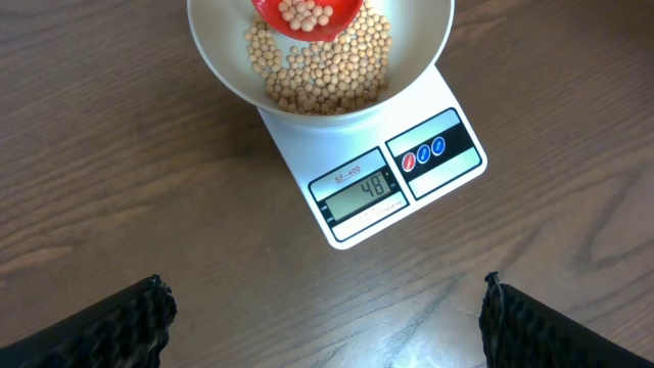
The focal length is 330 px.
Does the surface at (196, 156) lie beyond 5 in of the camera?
yep
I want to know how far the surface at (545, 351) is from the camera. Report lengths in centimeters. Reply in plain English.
The surface at (545, 351) has a depth from the camera of 7.2 cm.
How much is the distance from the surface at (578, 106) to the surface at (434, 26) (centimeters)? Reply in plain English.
The vector from the surface at (578, 106) to the surface at (434, 26) has a length of 17.5 cm.
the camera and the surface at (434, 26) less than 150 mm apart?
nope
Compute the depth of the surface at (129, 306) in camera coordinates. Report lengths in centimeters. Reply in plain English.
The surface at (129, 306) sits 7.9 cm from the camera.
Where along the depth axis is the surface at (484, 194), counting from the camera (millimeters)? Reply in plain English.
In this image, the depth of the surface at (484, 194) is roughly 288 mm.
